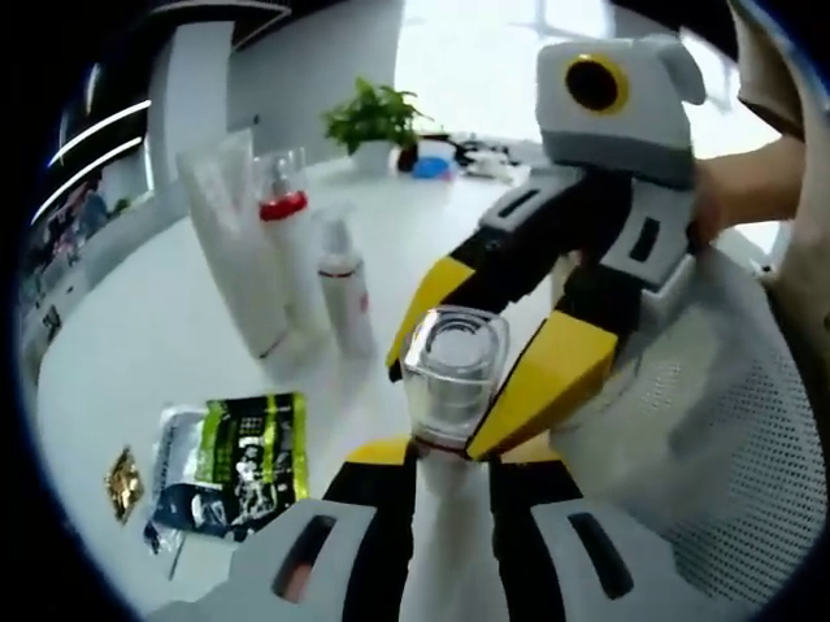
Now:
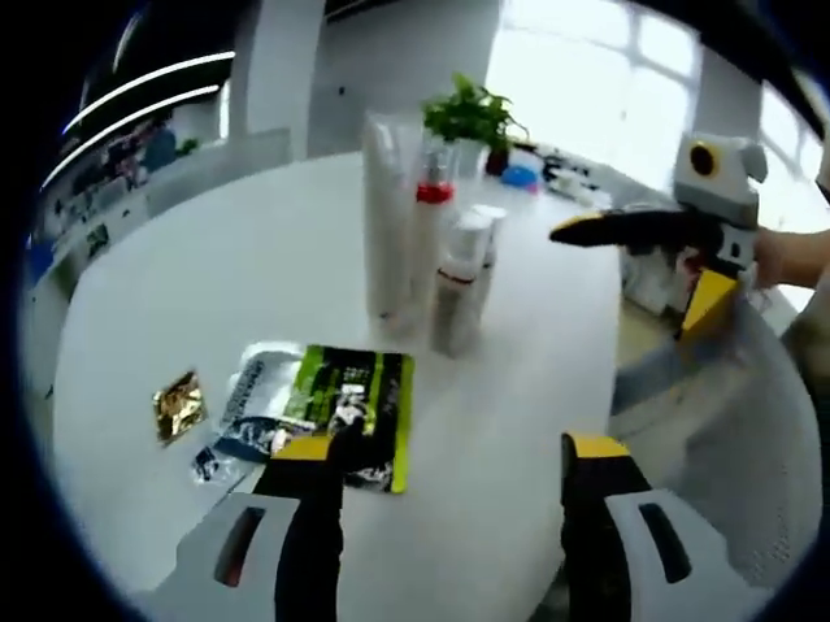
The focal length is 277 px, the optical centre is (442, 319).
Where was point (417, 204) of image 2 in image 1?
[266, 226]
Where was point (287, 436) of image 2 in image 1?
[202, 499]
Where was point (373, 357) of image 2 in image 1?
[265, 402]
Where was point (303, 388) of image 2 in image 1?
[208, 448]
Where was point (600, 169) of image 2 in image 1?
[520, 144]
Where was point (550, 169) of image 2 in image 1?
[465, 154]
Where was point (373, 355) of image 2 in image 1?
[264, 399]
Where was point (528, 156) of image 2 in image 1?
[439, 145]
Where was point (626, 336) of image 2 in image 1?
hidden
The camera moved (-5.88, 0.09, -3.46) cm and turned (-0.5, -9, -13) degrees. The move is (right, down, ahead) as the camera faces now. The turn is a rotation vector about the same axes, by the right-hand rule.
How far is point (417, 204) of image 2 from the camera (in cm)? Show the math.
Match in image 1: (266, 226)
Lens distortion: too large to triangulate
Estimated depth ≈ 20.3 cm
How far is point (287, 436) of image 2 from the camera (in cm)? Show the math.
Match in image 1: (202, 499)
Lens distortion: too large to triangulate
Estimated depth ≈ 16.1 cm
